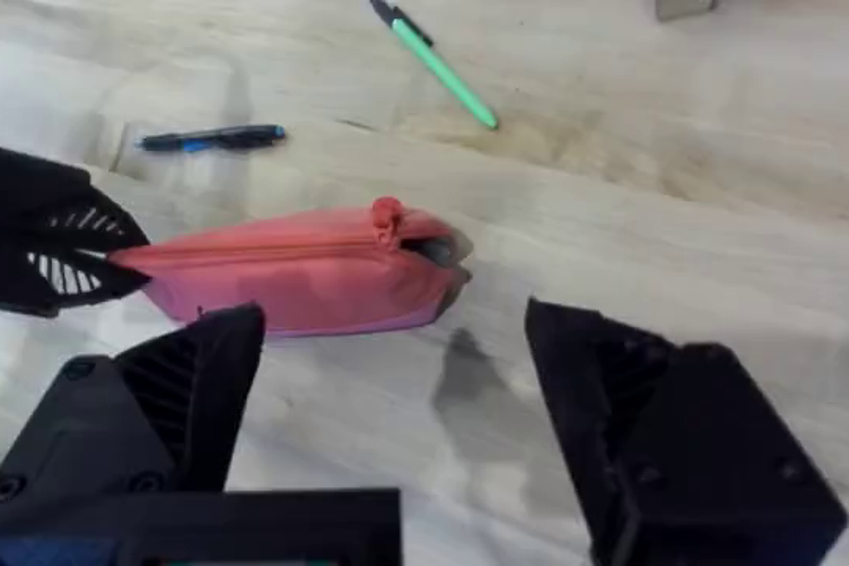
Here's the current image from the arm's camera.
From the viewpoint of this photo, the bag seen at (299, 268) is 33.4 centimeters away.
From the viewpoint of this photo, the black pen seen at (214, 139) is 46.3 centimeters away.
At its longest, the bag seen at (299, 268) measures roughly 21.9 centimeters.
